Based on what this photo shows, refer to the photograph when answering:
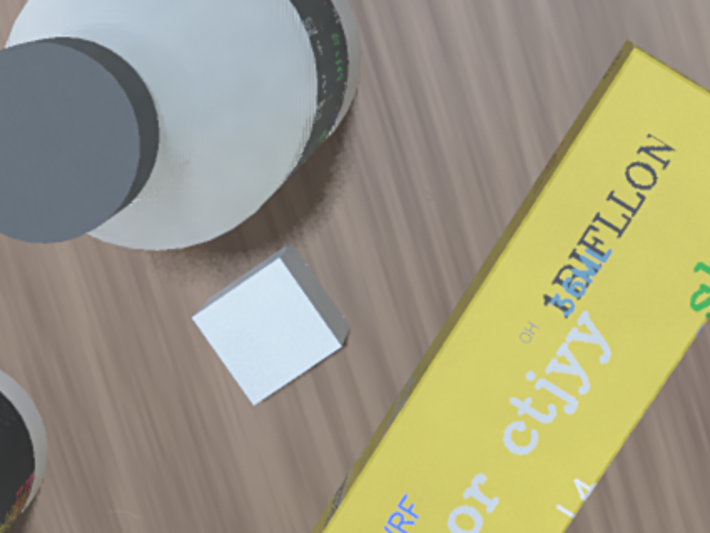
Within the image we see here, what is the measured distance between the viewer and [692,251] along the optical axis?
491mm

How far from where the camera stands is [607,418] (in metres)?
0.499

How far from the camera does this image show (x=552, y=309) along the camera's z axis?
19.52 inches

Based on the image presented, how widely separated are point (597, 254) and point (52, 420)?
0.514 feet

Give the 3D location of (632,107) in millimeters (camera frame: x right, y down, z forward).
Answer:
(65, -37, 487)

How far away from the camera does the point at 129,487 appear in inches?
21.74

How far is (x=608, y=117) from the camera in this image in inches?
19.20

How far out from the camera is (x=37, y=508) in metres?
0.555

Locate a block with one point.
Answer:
(273,323)

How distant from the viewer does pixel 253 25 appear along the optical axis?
38.0 cm

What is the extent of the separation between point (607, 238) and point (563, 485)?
6.1cm

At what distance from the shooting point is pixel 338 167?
534mm

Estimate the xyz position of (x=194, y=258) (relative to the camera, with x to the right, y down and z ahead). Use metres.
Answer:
(-0.042, -0.002, 0.541)

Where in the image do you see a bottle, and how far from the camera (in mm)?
[154,92], 324 mm

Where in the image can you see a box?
[502,431]
